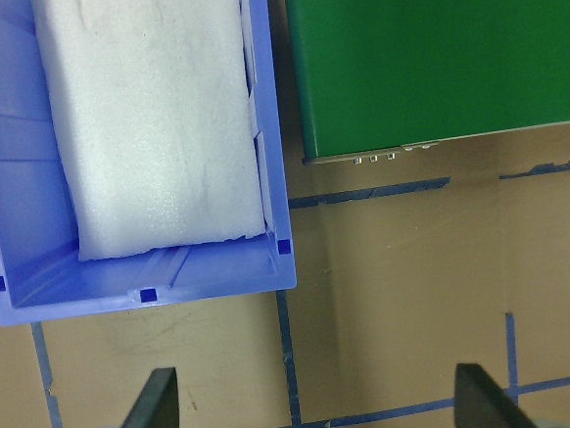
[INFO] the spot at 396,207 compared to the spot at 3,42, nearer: the spot at 3,42
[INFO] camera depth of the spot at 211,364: 460 mm
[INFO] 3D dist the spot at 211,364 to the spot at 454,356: 258 mm
